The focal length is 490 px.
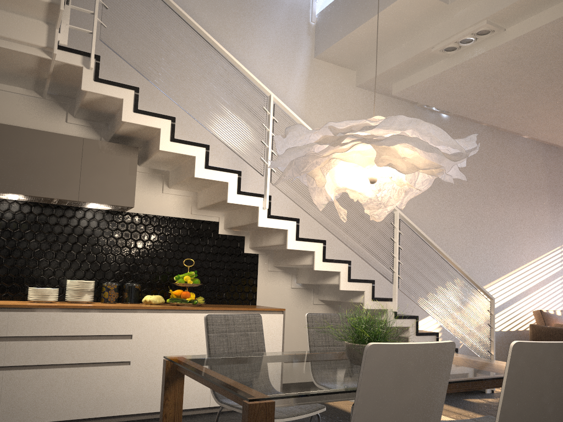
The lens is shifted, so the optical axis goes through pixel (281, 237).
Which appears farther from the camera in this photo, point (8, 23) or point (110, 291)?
point (110, 291)

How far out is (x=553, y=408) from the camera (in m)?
2.04

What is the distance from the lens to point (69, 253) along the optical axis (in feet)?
13.7

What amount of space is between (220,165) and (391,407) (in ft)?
12.0

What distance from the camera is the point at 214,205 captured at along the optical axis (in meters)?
4.51

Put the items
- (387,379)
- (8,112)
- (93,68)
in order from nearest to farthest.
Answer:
(387,379)
(93,68)
(8,112)

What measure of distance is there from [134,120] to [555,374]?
314 cm

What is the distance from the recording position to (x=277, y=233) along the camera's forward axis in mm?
4539

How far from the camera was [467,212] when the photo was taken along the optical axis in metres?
6.78

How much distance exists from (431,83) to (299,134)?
360cm

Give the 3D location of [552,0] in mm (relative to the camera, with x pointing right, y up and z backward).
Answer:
(2250, 1970, -4046)

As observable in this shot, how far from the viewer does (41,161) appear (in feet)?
12.5

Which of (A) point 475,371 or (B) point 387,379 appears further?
(A) point 475,371

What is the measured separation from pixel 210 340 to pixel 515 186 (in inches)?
245

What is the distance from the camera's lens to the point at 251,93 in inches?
162

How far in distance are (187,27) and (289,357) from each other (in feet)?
9.00

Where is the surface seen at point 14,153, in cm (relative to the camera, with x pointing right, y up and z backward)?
(-205, 65, -373)

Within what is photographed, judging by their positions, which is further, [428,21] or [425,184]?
[428,21]

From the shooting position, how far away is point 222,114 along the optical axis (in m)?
3.97

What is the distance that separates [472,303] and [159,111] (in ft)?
12.6

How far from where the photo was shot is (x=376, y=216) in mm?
2681

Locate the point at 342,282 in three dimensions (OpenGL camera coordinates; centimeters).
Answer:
(57, -42, -453)

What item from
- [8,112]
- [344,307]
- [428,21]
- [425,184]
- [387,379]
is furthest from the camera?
[344,307]
